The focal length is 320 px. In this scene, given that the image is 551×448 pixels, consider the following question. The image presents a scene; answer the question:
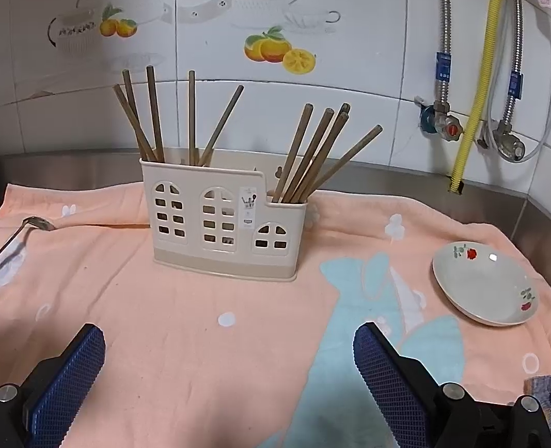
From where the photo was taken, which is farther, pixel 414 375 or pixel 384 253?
pixel 384 253

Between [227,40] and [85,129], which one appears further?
[85,129]

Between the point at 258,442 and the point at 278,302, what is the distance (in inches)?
6.86

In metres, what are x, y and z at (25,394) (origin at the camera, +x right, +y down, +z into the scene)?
(-0.060, 0.042, 0.052)

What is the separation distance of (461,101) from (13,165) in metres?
0.805

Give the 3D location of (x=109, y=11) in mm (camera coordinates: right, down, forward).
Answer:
(-236, -331, 354)

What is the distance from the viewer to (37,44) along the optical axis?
14.32 inches

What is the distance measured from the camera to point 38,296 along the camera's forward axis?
12.09 inches

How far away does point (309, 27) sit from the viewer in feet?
1.250

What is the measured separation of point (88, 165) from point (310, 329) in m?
0.426

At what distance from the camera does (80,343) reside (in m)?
0.077

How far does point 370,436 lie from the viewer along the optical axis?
222 mm

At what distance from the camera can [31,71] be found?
15.22 inches

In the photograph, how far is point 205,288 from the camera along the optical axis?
1.221ft

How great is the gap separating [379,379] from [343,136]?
1.379ft

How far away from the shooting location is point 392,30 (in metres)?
0.375

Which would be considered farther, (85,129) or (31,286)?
(85,129)

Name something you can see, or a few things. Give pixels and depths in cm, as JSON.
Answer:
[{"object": "chopstick holder", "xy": [225, 220], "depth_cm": 35.7}]
